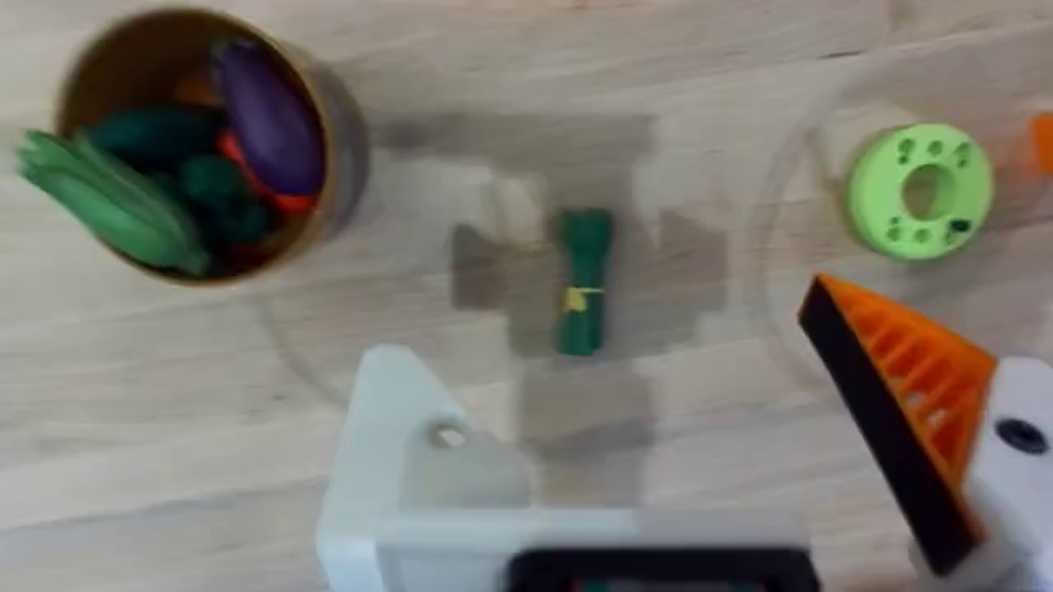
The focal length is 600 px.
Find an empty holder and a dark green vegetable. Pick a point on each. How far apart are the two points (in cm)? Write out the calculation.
Empty holder: at (882, 194), depth ≈ 40.4 cm
Dark green vegetable: at (583, 282), depth ≈ 40.4 cm
Offset across the image ≈ 21.1 cm
Depth offset = 40.4 - 40.4 = 0.0 cm
Straight-line distance = sqrt(offset across the image^2 + depth offset^2) = sqrt(21.1^2 + 0.0^2) = 21.1 cm
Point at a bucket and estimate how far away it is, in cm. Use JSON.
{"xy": [196, 140], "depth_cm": 36.3}
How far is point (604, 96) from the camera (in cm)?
42.1
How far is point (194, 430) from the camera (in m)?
0.43
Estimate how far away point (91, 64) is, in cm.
32.8
